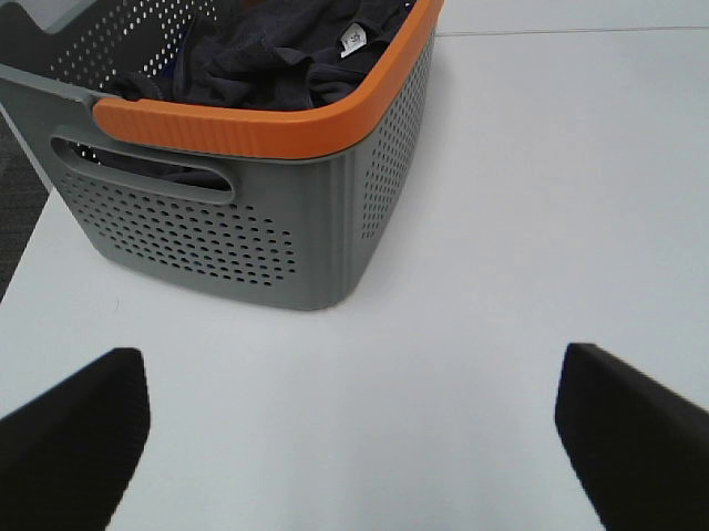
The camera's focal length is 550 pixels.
Question: please estimate depth for the towel at pixel <278, 56>
Answer in a sentence.
Answer: I'd say 19.1 inches.

Question: closer to camera: pixel <63, 19> or the white tag at pixel <352, 41>? Answer in a sentence.
Answer: Pixel <63, 19> is in front.

Question: What's the depth of pixel <576, 149> in this frame? Answer in a sentence.
Answer: That's 21.8 inches.

Question: Along the viewing direction, how far away is pixel <604, 163>? Tell me briefly.
Answer: Approximately 21.2 inches.

Question: What's the distance to pixel <582, 34> from the camera position? Tell me briefly.
Answer: Approximately 27.5 inches.

Question: Is pixel <437, 66> further away from the camera than pixel <31, 142>? Yes or no?
Answer: yes

Question: Tell me the distance from the viewpoint to pixel <372, 381>. Answer in a sentence.
Answer: It's roughly 15.4 inches from the lens.

